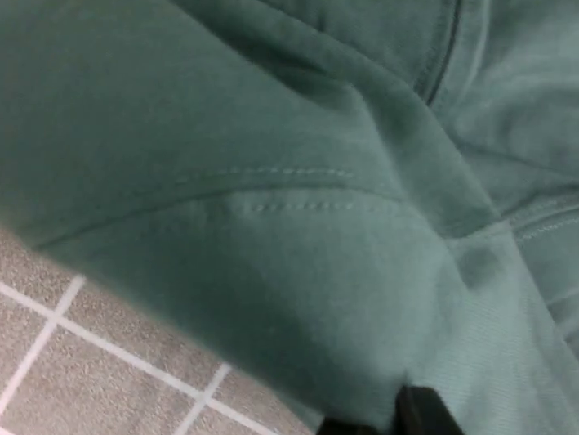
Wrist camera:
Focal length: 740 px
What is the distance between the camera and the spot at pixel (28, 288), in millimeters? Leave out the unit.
227
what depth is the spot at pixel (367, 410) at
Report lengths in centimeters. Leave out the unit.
10.3
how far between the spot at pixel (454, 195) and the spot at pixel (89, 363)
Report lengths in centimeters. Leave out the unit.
12.1
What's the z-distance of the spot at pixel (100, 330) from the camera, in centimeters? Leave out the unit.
22.9
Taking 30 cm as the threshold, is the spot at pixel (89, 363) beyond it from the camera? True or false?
False.
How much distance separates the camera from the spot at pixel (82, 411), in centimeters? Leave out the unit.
23.4
